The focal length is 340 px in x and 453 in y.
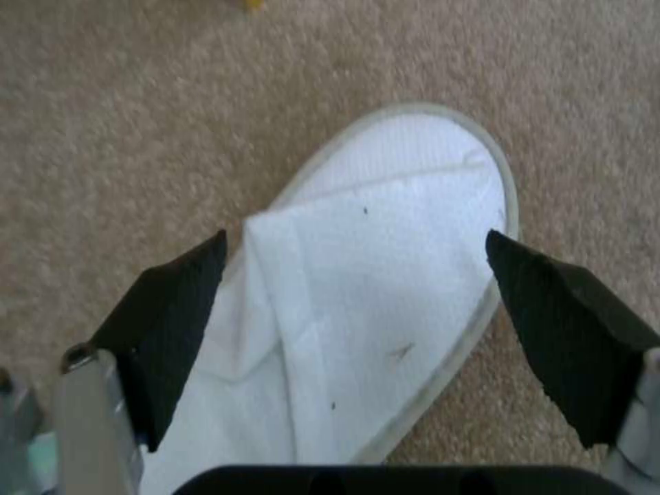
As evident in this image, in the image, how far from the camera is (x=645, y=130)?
0.188 m

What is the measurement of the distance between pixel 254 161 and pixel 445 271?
11.5 centimetres

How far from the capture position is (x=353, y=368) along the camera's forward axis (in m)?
0.155

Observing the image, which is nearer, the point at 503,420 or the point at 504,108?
the point at 503,420

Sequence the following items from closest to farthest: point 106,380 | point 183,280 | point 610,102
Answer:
point 106,380 → point 183,280 → point 610,102

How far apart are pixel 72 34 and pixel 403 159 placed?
225 millimetres

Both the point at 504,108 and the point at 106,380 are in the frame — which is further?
the point at 504,108

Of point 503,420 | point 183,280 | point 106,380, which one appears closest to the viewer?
point 106,380

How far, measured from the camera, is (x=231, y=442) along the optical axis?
154mm

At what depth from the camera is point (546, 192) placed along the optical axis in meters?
0.184

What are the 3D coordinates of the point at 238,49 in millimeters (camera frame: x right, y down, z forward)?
(-58, -93, 210)

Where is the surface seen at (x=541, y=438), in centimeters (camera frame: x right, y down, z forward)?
(9.6, 6.5, 15.0)

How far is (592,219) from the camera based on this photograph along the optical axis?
0.588ft

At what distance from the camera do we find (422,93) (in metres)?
0.200

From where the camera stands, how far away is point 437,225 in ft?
0.569

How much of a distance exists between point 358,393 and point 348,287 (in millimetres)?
38

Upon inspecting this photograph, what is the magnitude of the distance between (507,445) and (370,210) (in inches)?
4.06

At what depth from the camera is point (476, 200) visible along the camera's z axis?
0.583 feet

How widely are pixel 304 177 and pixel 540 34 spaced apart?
16.6 centimetres

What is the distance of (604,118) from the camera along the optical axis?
0.191 meters

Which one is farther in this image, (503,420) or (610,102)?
(610,102)

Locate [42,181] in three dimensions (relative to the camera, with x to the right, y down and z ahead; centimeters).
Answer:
(-16.0, -2.7, 18.3)

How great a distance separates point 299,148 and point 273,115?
22mm
